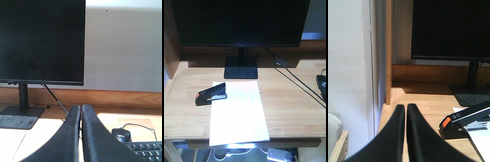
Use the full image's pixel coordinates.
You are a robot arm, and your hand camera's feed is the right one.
How do the stapler at (467, 118) and the wooden side panel at (388, 50) compare, which is closer to the camera? Reply in plain English. Answer: The stapler is closer.
What depth does the camera see the point at (406, 59) at? Reply in plain English. Answer: I'd say 0.790 m.
the point at (488, 147) vs the point at (423, 57), which is further away
Reply in plain English. Answer: The point at (423, 57), by depth.
Has the point at (355, 137) got more than 0.43 m of space between it and the camera? Yes or no? Answer: Yes.
